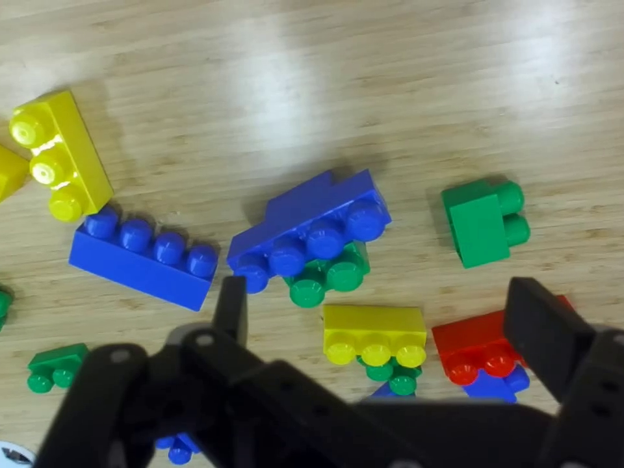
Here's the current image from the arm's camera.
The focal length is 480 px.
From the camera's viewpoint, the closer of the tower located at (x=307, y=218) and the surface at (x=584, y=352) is the surface at (x=584, y=352).
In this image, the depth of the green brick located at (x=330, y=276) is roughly 34.9cm.
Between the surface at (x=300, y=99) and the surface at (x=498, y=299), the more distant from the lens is the surface at (x=498, y=299).
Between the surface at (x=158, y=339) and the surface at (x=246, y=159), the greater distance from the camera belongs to the surface at (x=158, y=339).
